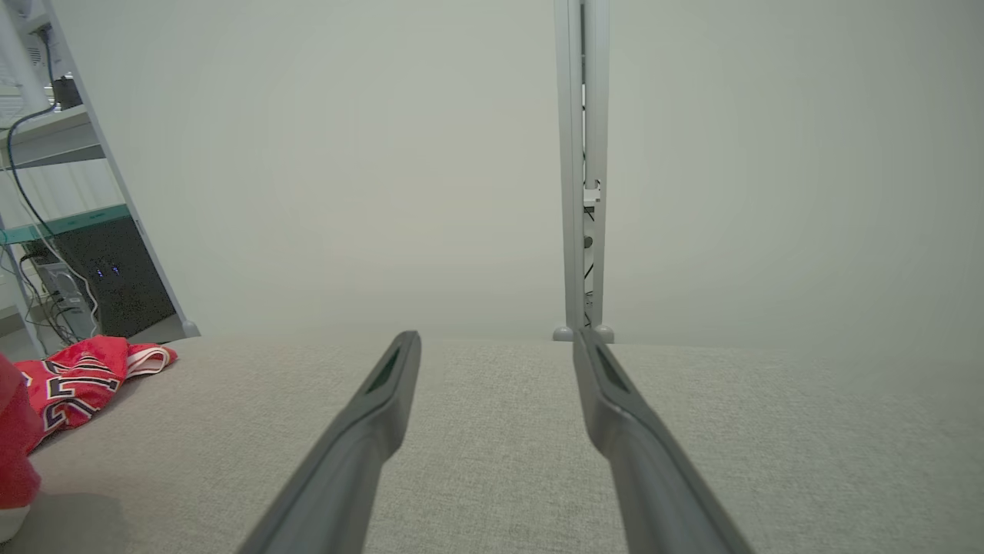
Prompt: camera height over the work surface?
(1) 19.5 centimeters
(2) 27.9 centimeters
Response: 1

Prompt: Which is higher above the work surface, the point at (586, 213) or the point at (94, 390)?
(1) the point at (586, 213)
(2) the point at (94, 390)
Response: 1

